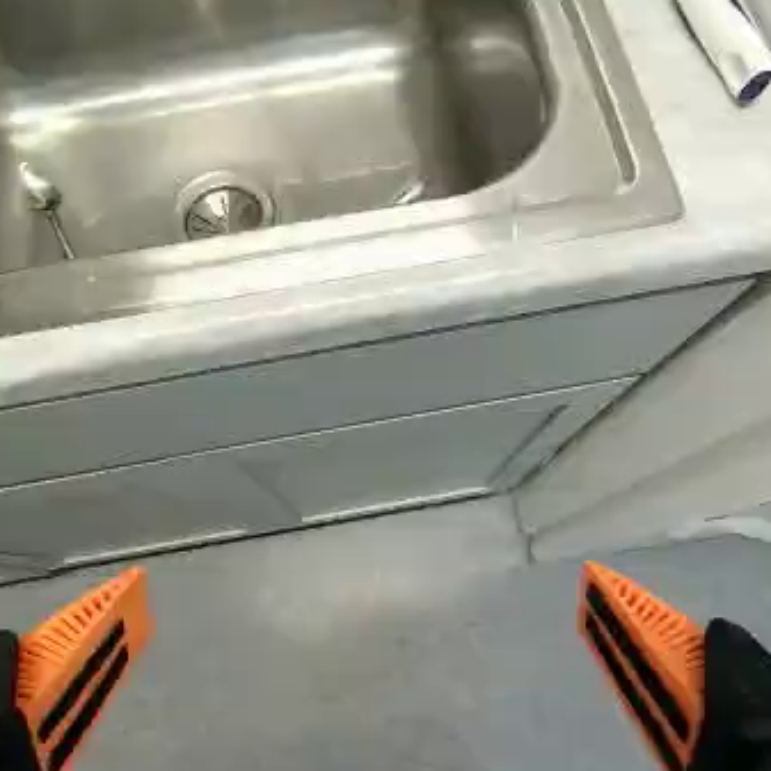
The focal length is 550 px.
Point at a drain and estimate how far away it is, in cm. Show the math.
Location: (229, 209)
Edges: (184, 216), (268, 202)
Apparent span = sqrt((268 - 184)**2 + (216 - 202)**2) = 85 px
Real span ~ 8.7 cm
Depth = focal length * real span / apparent span = 550 * 8.7 / 85 = 56.3 cm
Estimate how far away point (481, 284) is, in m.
0.31
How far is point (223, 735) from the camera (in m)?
1.06
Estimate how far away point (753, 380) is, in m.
0.40
